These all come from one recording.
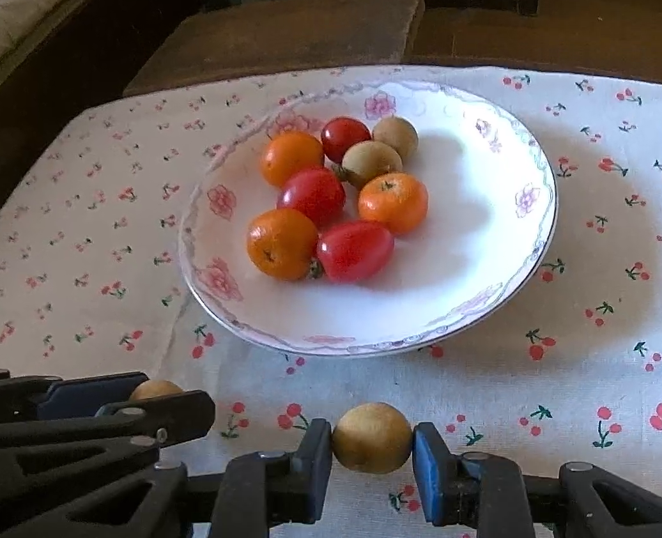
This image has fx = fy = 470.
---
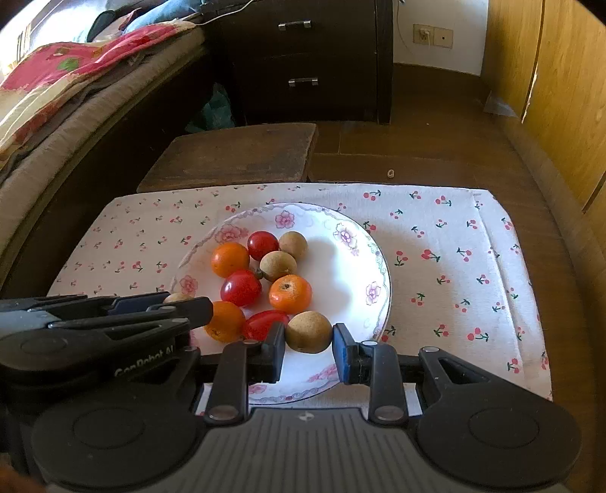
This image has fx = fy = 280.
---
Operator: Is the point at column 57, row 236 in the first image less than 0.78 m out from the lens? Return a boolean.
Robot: true
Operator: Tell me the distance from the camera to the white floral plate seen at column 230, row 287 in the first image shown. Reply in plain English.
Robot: It's about 0.225 m away.
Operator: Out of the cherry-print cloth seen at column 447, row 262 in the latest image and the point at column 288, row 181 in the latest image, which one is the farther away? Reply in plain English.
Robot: The point at column 288, row 181 in the latest image is deeper.
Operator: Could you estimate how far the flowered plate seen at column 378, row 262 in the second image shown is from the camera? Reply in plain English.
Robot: Roughly 0.218 m.
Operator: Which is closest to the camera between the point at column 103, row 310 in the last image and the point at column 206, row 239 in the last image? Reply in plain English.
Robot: Looks like the point at column 103, row 310 in the last image.
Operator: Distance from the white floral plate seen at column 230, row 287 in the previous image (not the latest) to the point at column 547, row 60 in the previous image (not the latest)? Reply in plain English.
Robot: I get 0.755 m.
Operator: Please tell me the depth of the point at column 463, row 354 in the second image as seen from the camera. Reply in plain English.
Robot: Estimated at 0.192 m.
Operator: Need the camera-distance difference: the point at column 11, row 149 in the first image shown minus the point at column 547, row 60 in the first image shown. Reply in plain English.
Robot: Looks like -0.315 m.
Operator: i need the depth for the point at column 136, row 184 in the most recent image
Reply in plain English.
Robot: Close to 0.512 m.
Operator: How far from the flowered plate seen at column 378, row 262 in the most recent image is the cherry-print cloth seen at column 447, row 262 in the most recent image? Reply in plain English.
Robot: They're about 0.081 m apart.
